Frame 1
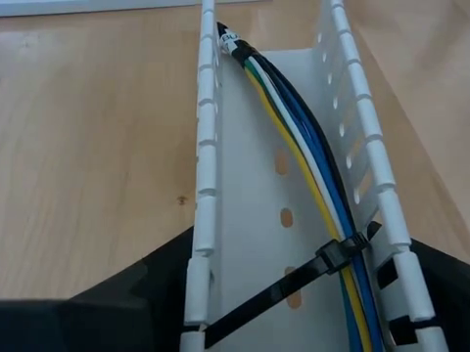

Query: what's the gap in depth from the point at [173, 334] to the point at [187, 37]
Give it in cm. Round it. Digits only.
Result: 18
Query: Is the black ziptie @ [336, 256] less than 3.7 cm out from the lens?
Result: no
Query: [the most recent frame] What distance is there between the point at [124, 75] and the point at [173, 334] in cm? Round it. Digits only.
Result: 19
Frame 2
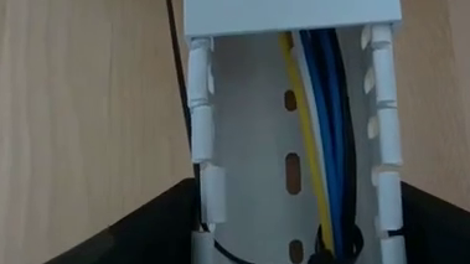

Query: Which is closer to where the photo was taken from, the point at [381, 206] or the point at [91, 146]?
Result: point at [381, 206]
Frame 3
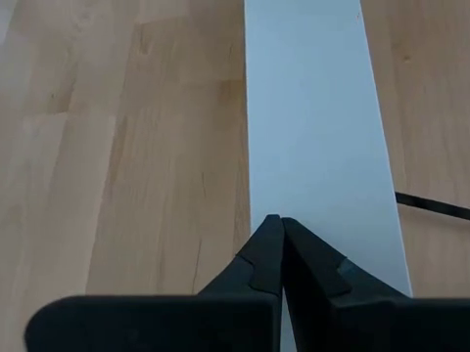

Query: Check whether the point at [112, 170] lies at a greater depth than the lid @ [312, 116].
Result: yes
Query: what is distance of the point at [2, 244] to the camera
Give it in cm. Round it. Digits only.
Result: 23
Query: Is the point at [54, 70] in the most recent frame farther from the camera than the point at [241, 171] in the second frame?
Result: yes
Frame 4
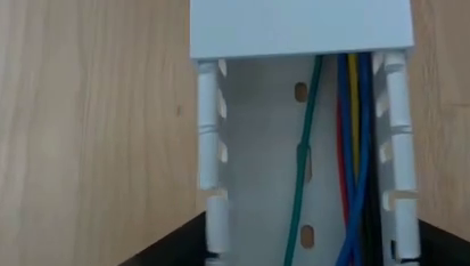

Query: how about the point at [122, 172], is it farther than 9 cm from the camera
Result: yes
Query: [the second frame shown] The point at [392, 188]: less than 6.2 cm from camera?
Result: no
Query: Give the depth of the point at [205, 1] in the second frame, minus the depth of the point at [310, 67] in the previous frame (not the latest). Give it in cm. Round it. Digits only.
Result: -3
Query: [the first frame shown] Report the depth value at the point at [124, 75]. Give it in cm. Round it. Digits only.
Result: 22
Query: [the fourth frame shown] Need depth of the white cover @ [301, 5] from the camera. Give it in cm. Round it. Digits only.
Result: 9
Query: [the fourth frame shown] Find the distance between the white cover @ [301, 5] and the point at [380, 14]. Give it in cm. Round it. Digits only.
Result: 2
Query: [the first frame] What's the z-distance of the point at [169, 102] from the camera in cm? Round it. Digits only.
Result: 20
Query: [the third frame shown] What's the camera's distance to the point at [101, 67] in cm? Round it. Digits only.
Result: 27
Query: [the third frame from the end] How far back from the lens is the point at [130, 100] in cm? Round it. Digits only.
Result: 15
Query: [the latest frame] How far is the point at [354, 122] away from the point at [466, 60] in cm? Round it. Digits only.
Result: 5
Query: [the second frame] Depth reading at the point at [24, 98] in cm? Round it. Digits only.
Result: 15
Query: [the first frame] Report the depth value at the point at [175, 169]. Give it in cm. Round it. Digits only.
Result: 17
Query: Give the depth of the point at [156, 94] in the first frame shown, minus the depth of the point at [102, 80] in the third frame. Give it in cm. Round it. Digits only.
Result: -6
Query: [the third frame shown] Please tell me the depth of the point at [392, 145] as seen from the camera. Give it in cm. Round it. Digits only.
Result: 17
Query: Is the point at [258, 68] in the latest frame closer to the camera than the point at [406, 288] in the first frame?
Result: no
